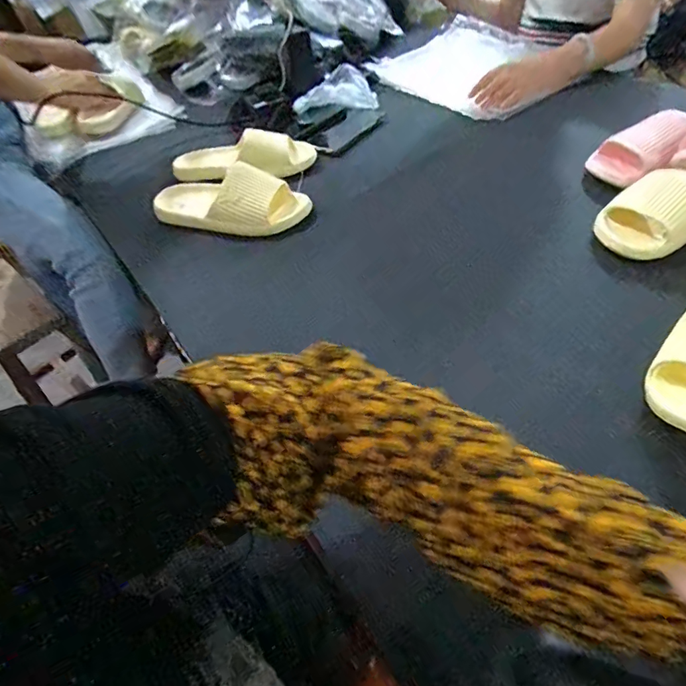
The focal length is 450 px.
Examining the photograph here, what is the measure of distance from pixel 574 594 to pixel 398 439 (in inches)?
4.31

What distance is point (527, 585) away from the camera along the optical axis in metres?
0.218

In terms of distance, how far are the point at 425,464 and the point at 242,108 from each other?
105.0 cm

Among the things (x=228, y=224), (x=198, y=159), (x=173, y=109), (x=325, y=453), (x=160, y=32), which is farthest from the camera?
(x=160, y=32)

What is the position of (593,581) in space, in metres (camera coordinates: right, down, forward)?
(0.114, 0.108, 0.196)

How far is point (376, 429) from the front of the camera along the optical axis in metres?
0.240

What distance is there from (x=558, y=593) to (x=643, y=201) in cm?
52.6

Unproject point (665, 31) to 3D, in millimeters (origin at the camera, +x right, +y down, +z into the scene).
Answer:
(1270, -1223, 1762)

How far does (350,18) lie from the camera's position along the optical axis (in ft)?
3.484

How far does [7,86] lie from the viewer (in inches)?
39.28

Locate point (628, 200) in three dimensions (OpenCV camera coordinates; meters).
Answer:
(0.361, -0.179, 0.562)

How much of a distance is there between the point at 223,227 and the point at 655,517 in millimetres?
612

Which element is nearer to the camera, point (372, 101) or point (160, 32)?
point (372, 101)

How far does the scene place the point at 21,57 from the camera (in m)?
1.334

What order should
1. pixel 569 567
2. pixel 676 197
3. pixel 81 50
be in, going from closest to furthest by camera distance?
pixel 569 567
pixel 676 197
pixel 81 50

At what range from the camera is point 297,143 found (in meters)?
0.817

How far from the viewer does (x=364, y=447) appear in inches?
9.34

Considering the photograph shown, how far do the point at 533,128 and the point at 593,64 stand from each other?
0.284 metres

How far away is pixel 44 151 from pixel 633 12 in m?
1.265

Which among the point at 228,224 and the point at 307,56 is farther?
the point at 307,56

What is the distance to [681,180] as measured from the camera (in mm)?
526

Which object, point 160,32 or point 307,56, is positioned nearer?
point 307,56

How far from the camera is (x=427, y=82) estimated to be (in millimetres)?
1048
